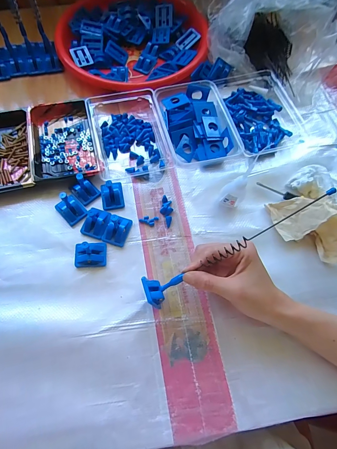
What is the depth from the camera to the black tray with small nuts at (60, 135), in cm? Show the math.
Edges: (59, 103), (67, 176)
Real span across the view: about 12.5 cm
Span in pixels = sqrt((67 - 59)^2 + (176 - 103)^2) = 73 px
Focal length: about 260 px
Distance from the camera = focal length * real span / span in pixels = 260 * 12.5 / 73 = 44.5 cm
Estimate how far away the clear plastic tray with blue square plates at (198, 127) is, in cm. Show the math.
Edges: (180, 84), (212, 162)
Real span across the view: about 14.4 cm
Span in pixels = sqrt((212 - 180)^2 + (162 - 84)^2) = 84 px
Distance from the camera = focal length * real span / span in pixels = 260 * 14.4 / 84 = 44.6 cm
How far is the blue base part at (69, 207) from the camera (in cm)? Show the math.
Edges: (59, 193), (82, 219)
Real span across the view: about 5.1 cm
Span in pixels = sqrt((82 - 59)^2 + (219 - 193)^2) = 35 px
Distance from the camera = focal length * real span / span in pixels = 260 * 5.1 / 35 = 37.9 cm
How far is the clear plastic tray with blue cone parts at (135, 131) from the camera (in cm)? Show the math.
Edges: (135, 91), (152, 182)
Real span across the view: about 15.6 cm
Span in pixels = sqrt((152 - 135)^2 + (182 - 91)^2) = 93 px
Distance from the camera = focal length * real span / span in pixels = 260 * 15.6 / 93 = 43.6 cm
